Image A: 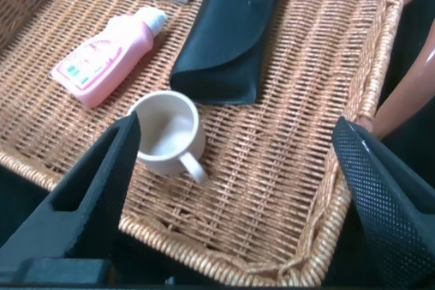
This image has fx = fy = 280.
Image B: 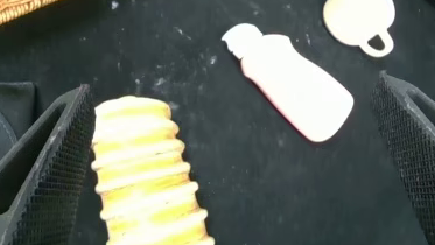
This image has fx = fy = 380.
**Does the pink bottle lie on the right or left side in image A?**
left

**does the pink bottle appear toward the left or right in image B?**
right

